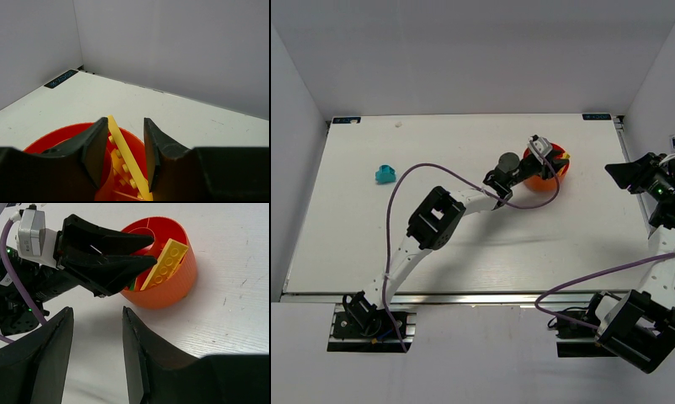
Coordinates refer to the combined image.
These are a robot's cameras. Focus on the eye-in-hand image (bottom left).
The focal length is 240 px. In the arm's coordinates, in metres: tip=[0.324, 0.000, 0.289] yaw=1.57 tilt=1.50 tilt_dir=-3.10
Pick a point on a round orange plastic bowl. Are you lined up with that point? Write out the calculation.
Round orange plastic bowl: pixel (169, 288)
Going straight down, the gripper lands at: (191, 390)
Gap right in the picture ≈ 0.005 m (measured parallel to the ground, though from here the point appears left of the landing spot)
Gap up in the picture ≈ 0.133 m
Picture right, in the arm's axes = (cos(yaw), sin(yaw)) = (cos(1.57), sin(1.57)) = (0.001, 1.000)
Picture up, in the arm's axes = (-sin(yaw), cos(yaw)) = (-1.000, 0.001)
Move = gap right · picture right + gap up · picture up = 0.005 · (0.001, 1.000) + 0.133 · (-1.000, 0.001) = (-0.133, 0.005) m
Goal = tip + move = (0.324, 0.000) + (-0.133, 0.005) = (0.191, 0.005) m
Distance to move = √((-0.133)² + 0.005²) = 0.133 m
Lined up (within 0.02 m)? 0.133 ≥ 0.02, so no
